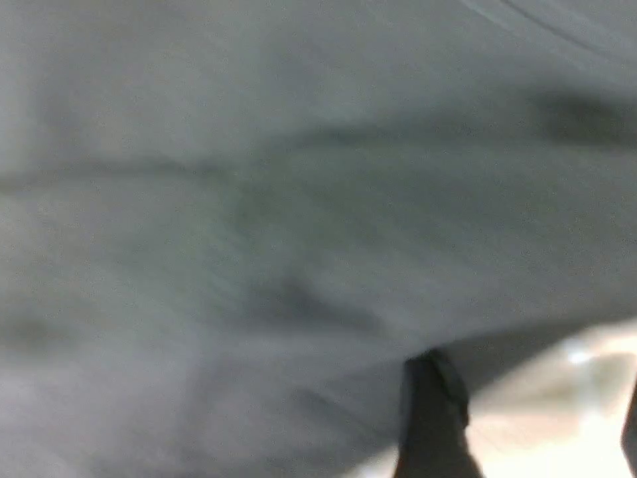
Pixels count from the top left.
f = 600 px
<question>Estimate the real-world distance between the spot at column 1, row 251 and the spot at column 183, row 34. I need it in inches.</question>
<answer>2 inches</answer>
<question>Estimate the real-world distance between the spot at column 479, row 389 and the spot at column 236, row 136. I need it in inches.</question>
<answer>3 inches</answer>
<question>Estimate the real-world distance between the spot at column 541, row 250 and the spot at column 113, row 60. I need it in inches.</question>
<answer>3 inches</answer>
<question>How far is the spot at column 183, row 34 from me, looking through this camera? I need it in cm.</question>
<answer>10 centimetres</answer>
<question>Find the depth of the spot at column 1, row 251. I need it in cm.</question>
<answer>12 centimetres</answer>
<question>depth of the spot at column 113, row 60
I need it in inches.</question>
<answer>4 inches</answer>
